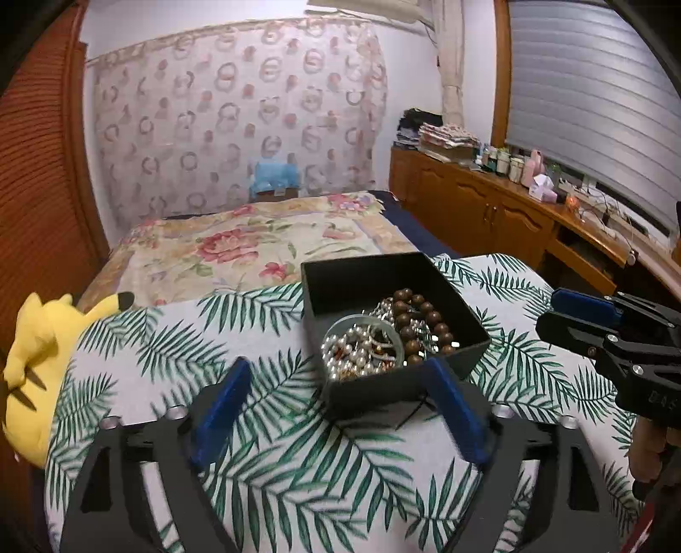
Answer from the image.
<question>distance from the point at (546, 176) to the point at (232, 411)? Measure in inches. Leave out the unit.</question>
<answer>60.2</answer>
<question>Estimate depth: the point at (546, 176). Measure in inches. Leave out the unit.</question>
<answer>36.9</answer>
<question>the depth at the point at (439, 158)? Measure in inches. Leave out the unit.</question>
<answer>59.6</answer>
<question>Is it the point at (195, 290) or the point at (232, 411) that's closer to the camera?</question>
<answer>point at (232, 411)</answer>
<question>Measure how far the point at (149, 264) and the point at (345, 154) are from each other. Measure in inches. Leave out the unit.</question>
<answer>64.2</answer>
